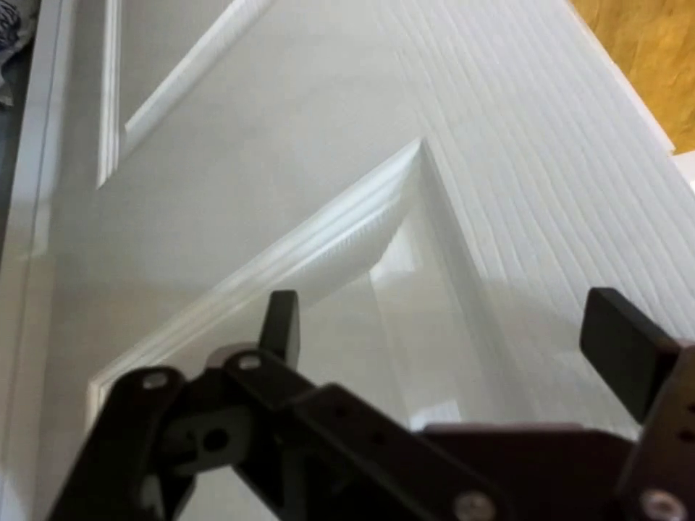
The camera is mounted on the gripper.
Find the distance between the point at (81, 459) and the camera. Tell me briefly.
The range from the camera to the point at (81, 459) is 86 mm.
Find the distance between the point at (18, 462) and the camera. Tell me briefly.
The range from the camera to the point at (18, 462) is 443 mm.
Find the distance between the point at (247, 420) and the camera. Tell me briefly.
The range from the camera to the point at (247, 420) is 112 mm.
